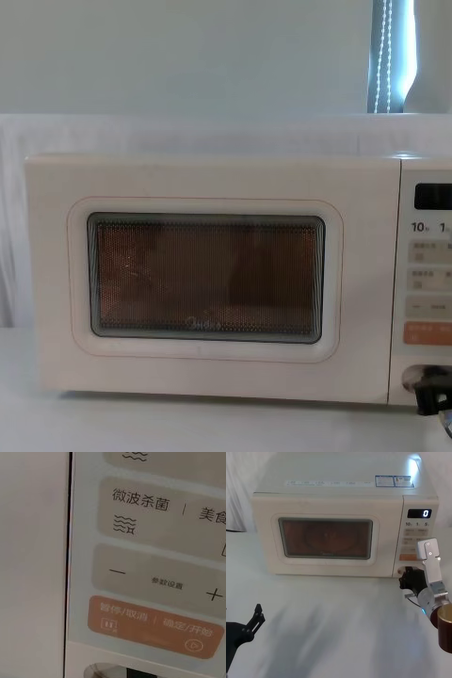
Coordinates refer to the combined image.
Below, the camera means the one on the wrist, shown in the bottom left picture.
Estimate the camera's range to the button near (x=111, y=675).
It's about 17.7 cm away.
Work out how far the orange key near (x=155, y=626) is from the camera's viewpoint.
Roughly 13.6 cm from the viewpoint.
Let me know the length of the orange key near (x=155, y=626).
Around 5.9 cm long.
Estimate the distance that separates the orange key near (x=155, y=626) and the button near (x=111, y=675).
Around 5.8 cm, point to point.
